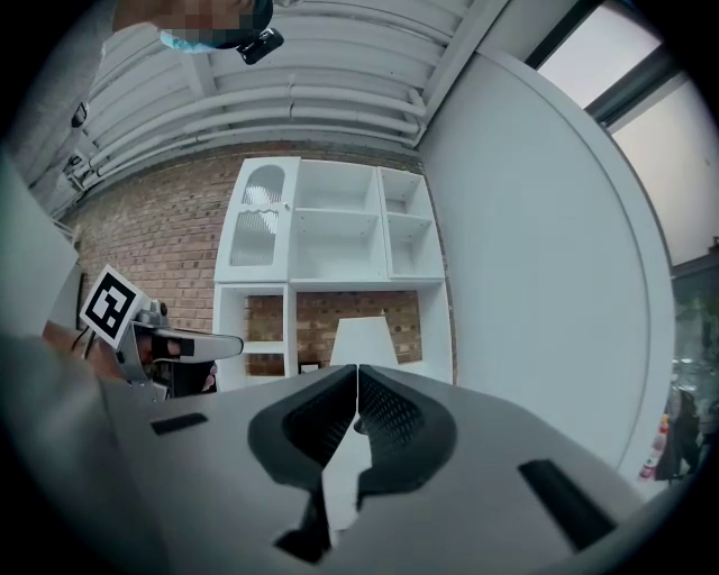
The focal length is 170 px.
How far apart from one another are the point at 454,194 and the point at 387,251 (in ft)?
2.58

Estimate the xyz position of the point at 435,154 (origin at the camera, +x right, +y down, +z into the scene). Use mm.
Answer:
(617, -1087, 1133)

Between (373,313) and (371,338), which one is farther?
(373,313)

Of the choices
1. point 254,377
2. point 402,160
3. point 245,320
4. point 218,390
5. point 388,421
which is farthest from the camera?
point 402,160

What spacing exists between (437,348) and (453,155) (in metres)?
1.29

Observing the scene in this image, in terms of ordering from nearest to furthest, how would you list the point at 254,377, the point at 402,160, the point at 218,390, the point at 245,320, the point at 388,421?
1. the point at 388,421
2. the point at 218,390
3. the point at 254,377
4. the point at 245,320
5. the point at 402,160

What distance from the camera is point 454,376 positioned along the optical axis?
3.265ft

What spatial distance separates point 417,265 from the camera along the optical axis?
95.0 cm

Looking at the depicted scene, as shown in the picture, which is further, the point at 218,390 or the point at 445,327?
the point at 445,327

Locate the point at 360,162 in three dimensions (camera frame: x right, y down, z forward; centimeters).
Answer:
(-0.6, -98.1, 117.7)

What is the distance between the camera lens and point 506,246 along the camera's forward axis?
68.9cm

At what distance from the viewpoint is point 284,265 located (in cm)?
59.7

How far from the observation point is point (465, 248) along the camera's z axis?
3.173ft

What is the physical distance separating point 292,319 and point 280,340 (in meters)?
0.24

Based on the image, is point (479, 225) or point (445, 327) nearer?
point (445, 327)

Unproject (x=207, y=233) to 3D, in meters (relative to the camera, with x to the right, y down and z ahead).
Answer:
(-0.976, -0.334, 0.836)

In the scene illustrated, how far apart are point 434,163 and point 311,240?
1205 millimetres

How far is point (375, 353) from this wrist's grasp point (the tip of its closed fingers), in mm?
368

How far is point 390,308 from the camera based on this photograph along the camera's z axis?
99.2cm

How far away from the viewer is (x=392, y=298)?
1008mm

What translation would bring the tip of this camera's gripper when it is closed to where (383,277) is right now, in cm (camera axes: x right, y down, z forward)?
(10.2, -8.4, 59.4)

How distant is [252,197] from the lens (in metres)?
0.62

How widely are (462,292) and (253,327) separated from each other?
1267mm

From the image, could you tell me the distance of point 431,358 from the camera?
0.82 meters

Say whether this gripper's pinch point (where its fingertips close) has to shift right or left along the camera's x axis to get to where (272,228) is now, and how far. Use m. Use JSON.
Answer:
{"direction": "left", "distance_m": 0.348}

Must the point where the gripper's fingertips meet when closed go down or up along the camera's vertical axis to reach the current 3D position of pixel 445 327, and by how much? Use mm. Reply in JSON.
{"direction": "down", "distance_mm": 145}

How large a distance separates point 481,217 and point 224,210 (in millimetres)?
1600
